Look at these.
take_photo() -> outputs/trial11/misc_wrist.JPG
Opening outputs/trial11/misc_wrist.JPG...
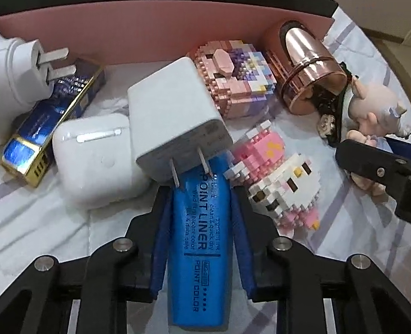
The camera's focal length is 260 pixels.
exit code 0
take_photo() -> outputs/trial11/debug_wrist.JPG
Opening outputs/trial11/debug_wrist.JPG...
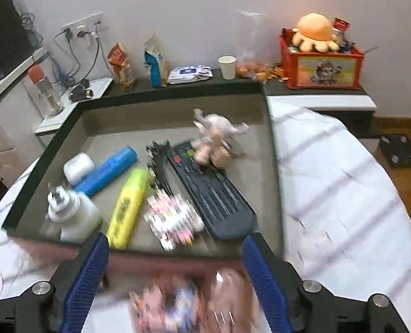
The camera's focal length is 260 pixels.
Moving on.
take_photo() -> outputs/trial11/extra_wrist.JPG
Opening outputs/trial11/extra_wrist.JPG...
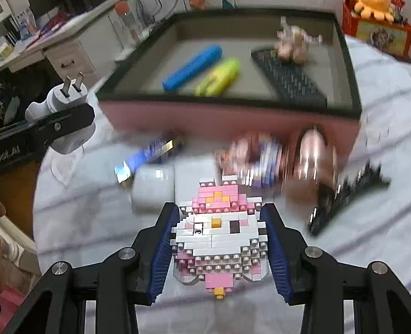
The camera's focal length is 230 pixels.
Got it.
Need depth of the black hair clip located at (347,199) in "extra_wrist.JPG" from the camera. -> 16.3 centimetres
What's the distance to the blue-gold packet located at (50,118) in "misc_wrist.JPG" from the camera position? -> 11.1 centimetres
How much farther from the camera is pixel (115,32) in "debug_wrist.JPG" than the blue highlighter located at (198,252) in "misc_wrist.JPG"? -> 93.8 centimetres
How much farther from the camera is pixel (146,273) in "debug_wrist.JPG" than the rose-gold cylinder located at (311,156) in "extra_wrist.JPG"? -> 4.5 centimetres
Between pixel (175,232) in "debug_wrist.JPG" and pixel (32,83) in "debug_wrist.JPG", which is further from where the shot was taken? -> pixel (32,83) in "debug_wrist.JPG"
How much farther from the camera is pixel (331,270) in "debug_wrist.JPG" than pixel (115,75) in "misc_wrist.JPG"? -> 5.0 centimetres
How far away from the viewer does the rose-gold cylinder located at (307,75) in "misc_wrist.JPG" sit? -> 14.2 centimetres
